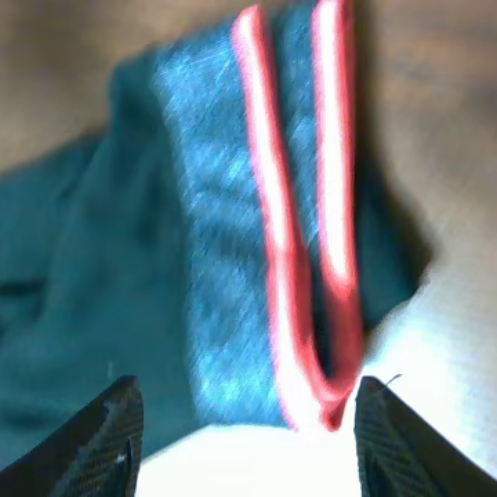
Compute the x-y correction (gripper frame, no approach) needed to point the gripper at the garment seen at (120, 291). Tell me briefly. Go 6.8 centimeters left and 4.7 centimeters down.
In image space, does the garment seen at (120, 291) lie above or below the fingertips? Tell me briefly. In the image, the garment seen at (120, 291) is above the fingertips.
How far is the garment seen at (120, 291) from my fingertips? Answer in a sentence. The garment seen at (120, 291) lies roughly 15.3 centimeters from the fingertips.
